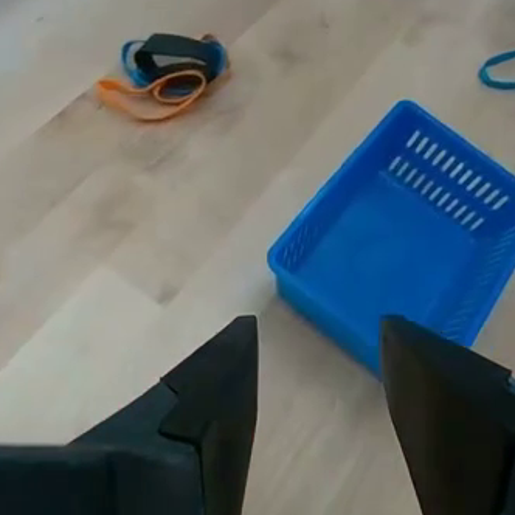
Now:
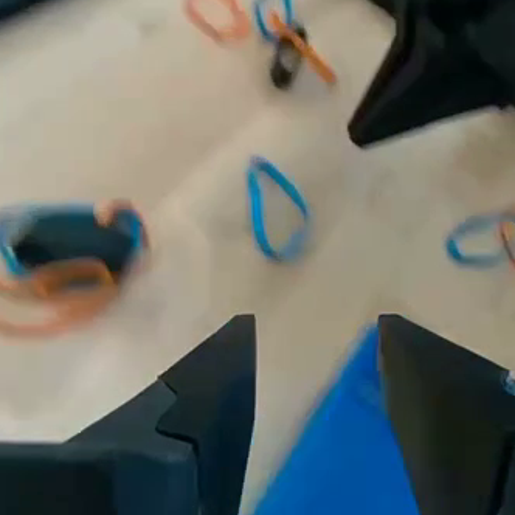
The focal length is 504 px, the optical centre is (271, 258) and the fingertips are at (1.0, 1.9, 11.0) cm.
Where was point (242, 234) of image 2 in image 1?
[304, 60]
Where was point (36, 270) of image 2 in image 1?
[153, 82]
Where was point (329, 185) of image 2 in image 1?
[377, 26]
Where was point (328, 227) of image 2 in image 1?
[373, 57]
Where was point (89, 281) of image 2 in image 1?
[189, 89]
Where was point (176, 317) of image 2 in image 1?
[250, 119]
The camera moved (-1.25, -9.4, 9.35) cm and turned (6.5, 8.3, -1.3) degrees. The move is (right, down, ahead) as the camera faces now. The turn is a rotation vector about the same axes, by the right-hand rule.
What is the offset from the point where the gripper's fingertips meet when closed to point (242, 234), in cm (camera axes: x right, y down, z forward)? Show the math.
Match in image 1: (304, 60)
Lens distortion: small
With the camera's turn undone = (304, 60) rotated by (-6.5, -8.3, 1.3) degrees = (235, 123)
Disparity in y = 123 - 234 = -111 px
Pixels from centre = 123 - 258 = -135 px
Depth = (focal length × move down - pixels from centre × move ahead) / disparity = (504 × (-9.4) - (-135) × 9.35) / (-111) = (-4737.6 - (-1262.25)) / (-111) = -3475.35 / (-111) = 31.3 cm
Right of the camera = (x - centre x) × depth / focal length = (242 - 271) × 31.3 / 504 = -1.8 cm
Down from the camera = (y - centre y) × depth / focal length = (234 - 258) × 31.3 / 504 = -1.5 cm
Offset = (right, down, depth) - fingertips = (-1.8, -1.5, 31.3) - (1.0, 1.9, 11.0) = (-2.8, -3.4, 20.3) cm
Would closing now pinch that exact spot? no
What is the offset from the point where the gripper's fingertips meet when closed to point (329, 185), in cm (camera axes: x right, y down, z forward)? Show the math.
Match in image 1: (377, 26)
Lens distortion: small
With the camera's turn undone = (377, 26) rotated by (-6.5, -8.3, 1.3) degrees = (304, 97)
Disparity in y = 97 - 185 = -88 px
Pixels from centre = 97 - 258 = -161 px
Depth = (focal length × move down - pixels from centre × move ahead) / disparity = (504 × (-9.4) - (-161) × 9.35) / (-88) = (-4737.6 - (-1505.35)) / (-88) = -3232.25 / (-88) = 36.7 cm
Right of the camera = (x - centre x) × depth / focal length = (329 - 271) × 36.7 / 504 = 4.2 cm
Down from the camera = (y - centre y) × depth / focal length = (185 - 258) × 36.7 / 504 = -5.3 cm
Offset = (right, down, depth) - fingertips = (4.2, -5.3, 36.7) - (1.0, 1.9, 11.0) = (3.2, -7.2, 25.7) cm
Would closing now pinch that exact spot? no
